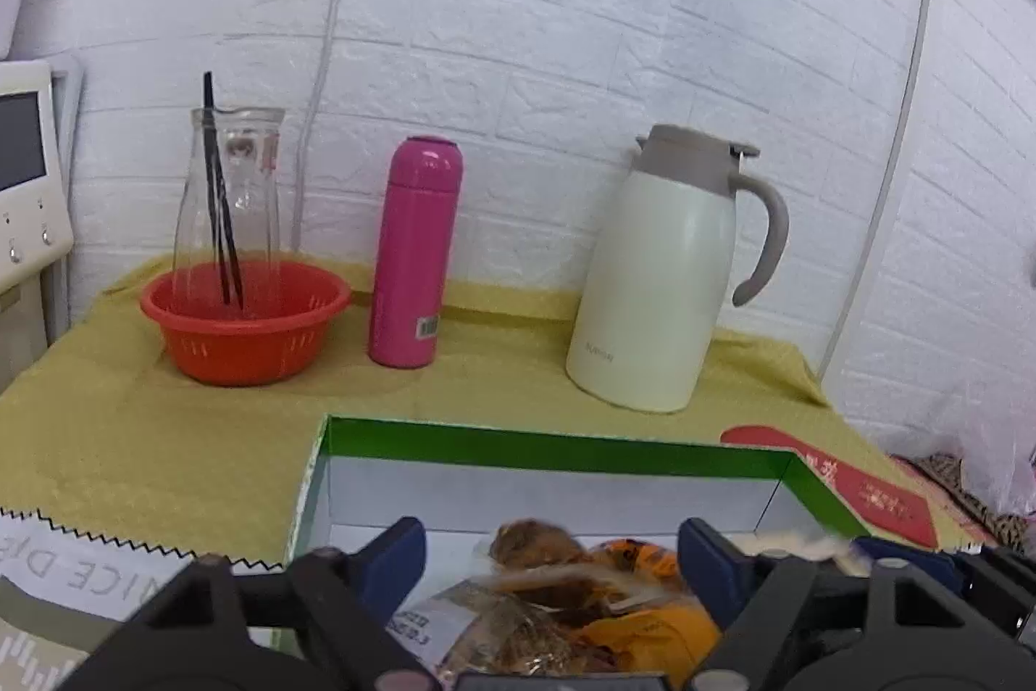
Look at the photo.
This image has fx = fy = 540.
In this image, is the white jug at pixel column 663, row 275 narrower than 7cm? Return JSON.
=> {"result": false}
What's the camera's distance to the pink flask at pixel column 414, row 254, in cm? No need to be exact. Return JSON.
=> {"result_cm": 44}
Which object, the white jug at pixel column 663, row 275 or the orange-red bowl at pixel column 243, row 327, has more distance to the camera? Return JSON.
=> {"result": "white jug"}
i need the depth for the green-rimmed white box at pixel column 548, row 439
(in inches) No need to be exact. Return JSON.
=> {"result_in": 11}
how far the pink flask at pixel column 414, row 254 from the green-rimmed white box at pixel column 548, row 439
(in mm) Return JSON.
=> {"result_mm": 243}
